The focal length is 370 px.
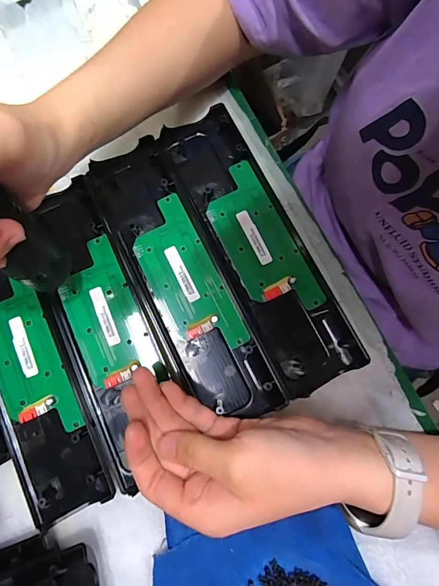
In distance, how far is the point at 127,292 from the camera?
1.008 feet

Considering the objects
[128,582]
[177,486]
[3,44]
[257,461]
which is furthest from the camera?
[3,44]

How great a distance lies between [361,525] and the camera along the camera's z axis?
0.23 m

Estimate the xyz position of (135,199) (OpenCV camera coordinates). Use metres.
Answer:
(-0.073, -0.081, 0.317)

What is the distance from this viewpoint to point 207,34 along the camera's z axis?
260mm

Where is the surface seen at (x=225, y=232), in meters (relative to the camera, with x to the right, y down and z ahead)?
(0.005, -0.052, 0.311)

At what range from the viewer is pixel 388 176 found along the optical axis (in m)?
0.26

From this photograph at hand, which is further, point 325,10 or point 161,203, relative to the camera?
point 161,203

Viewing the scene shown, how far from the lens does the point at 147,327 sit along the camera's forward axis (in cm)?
30.3

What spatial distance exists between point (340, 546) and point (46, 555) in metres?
0.21

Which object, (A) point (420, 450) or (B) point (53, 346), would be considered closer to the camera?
(A) point (420, 450)

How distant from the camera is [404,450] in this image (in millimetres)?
236

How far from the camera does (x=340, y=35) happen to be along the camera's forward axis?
0.26 metres

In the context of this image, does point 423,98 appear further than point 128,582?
No

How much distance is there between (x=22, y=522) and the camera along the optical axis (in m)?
0.29

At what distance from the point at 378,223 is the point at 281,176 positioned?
0.10 meters

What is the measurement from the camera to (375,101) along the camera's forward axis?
24.9cm

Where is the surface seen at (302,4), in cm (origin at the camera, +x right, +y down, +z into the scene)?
(5.8, -20.3, 25.3)

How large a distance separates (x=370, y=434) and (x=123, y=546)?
19.9 centimetres

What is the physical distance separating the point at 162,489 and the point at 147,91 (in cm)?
25.3

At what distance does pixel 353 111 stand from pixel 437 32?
0.07 metres

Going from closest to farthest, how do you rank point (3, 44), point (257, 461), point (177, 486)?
point (257, 461) → point (177, 486) → point (3, 44)

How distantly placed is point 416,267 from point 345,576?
227 mm
